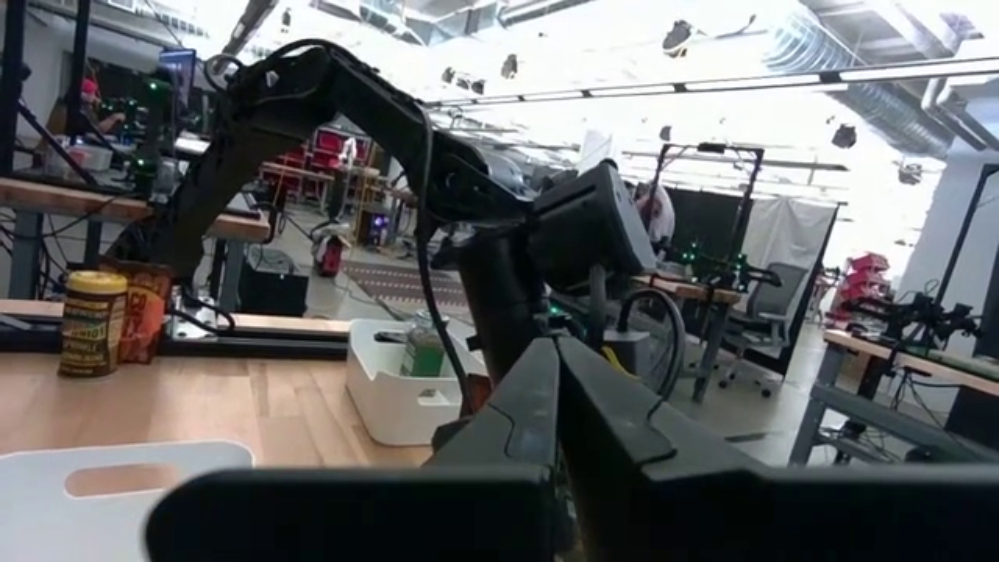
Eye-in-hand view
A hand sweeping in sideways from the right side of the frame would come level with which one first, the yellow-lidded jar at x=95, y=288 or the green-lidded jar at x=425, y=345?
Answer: The green-lidded jar.
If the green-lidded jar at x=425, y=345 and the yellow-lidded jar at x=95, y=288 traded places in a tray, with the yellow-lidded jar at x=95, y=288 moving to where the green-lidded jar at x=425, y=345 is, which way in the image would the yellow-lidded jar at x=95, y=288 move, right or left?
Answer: Right.
